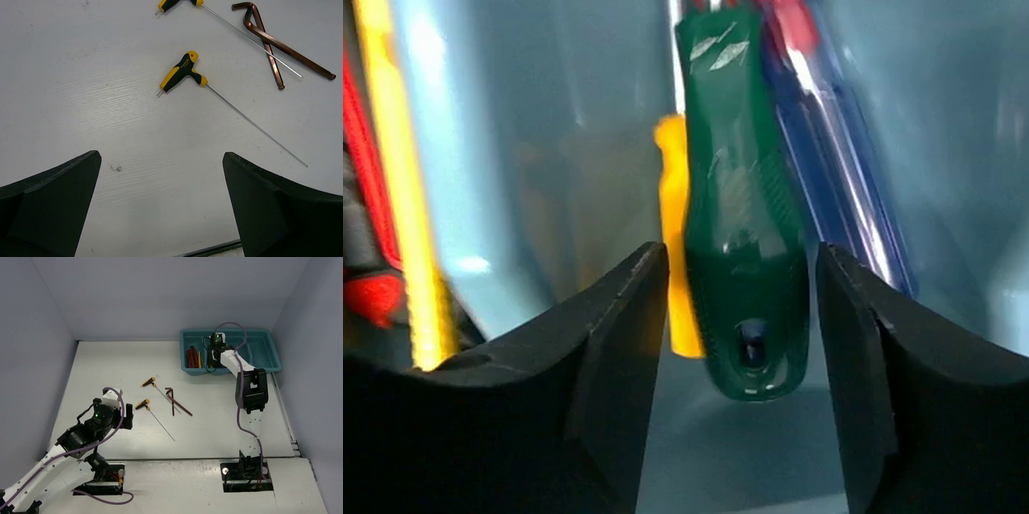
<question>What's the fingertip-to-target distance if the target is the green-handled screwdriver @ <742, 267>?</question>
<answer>0.6 inches</answer>
